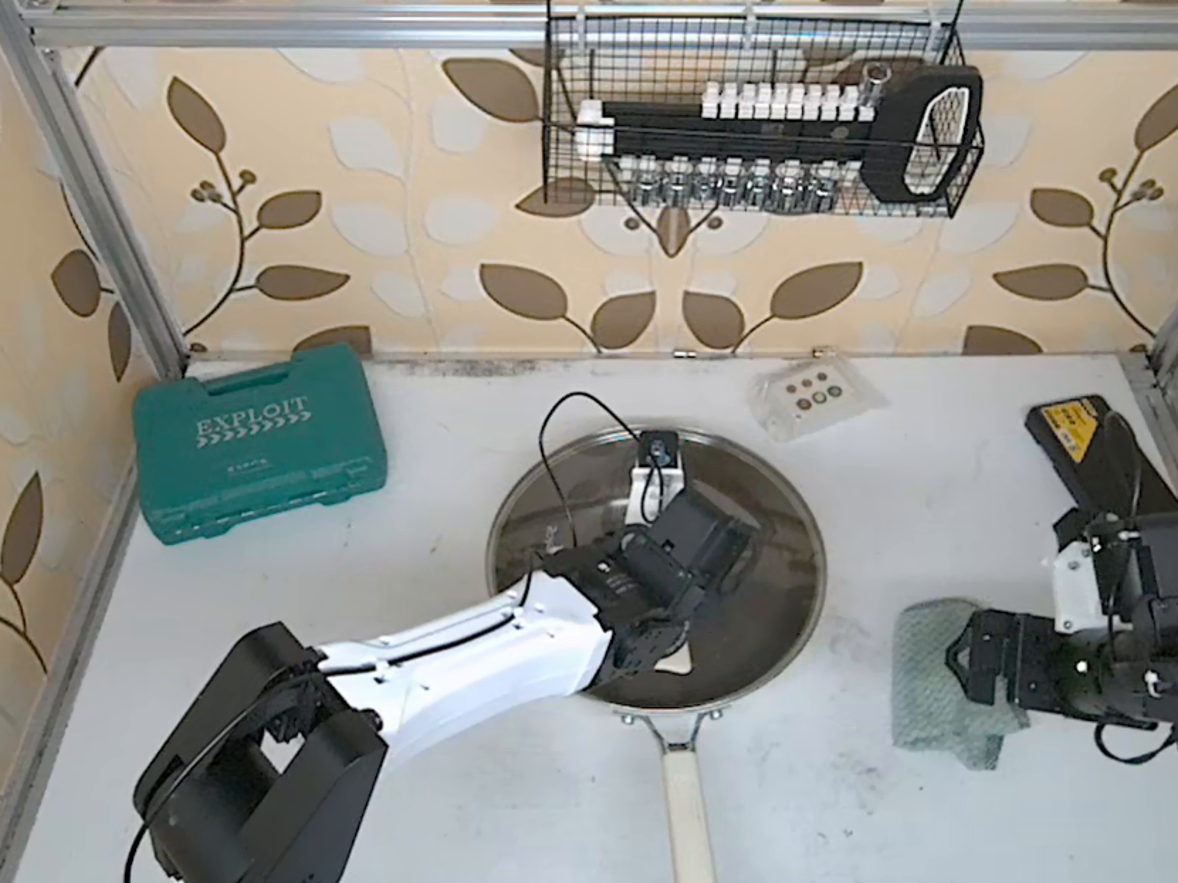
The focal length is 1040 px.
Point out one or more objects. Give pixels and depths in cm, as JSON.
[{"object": "green microfibre cloth", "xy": [933, 707], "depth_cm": 92.8}, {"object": "green plastic tool case", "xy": [230, 445], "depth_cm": 108.5}, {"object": "black socket set holder", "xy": [911, 132], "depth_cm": 85.0}]
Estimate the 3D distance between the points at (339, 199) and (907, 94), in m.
0.581
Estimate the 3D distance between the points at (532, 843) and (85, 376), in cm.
68.5
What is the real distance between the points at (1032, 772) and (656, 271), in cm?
63.1
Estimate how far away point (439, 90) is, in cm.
100.2
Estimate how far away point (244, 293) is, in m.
1.198
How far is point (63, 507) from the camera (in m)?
1.013
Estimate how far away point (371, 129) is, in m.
1.031
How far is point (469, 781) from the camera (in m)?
0.903
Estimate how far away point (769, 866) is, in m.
0.868
